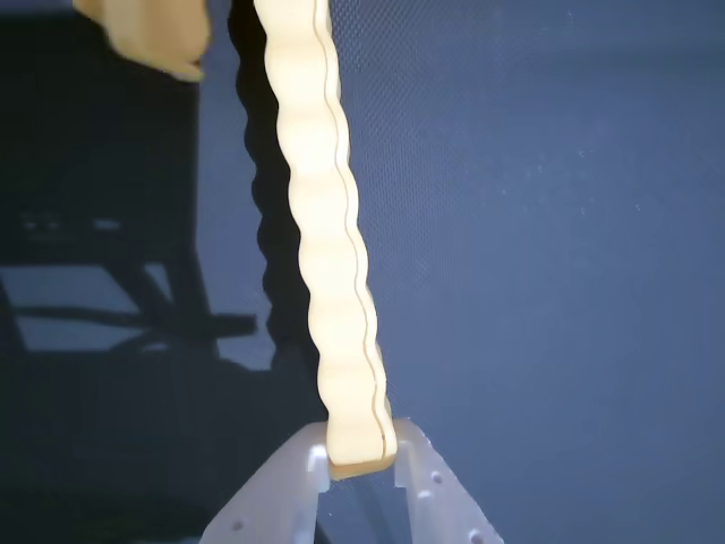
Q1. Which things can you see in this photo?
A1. I can see a wavy cream stick, grey gripper jaws, a pale yellowish object, and a dark blue surface with shadows on it.

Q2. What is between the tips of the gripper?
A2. A long, wavy cream-coloured stick

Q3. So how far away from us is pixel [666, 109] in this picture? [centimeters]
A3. Approximately 12.9 cm.

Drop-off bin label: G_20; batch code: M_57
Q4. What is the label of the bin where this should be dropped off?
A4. G_20

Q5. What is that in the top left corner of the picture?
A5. A pale yellowish object, partly cut off

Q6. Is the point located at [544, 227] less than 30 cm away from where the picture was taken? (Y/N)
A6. Y.

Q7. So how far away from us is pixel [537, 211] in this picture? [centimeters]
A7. Approximately 13.3 cm.

